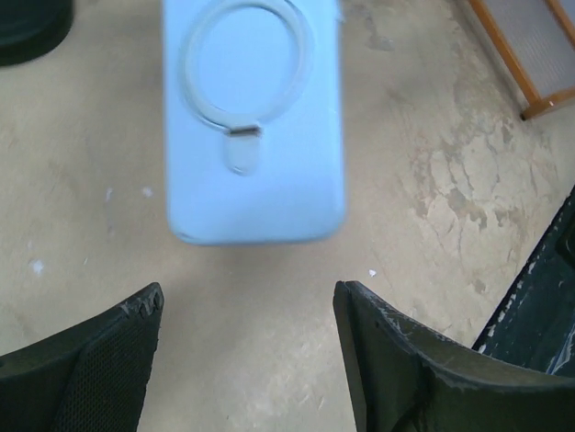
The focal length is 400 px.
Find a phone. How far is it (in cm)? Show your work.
Pixel: (251, 51)
Endpoints: (164, 123), (341, 118)
Size in pixels = sqrt((341 - 164)**2 + (123 - 118)**2) = 177 px
Real size ~ 7.2 cm
Distance from the camera = focal length * real size / size in pixels = 400 * 7.2 / 177 = 16.3 cm
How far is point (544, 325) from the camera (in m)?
0.338
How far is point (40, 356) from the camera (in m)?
0.080
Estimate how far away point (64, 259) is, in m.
0.210
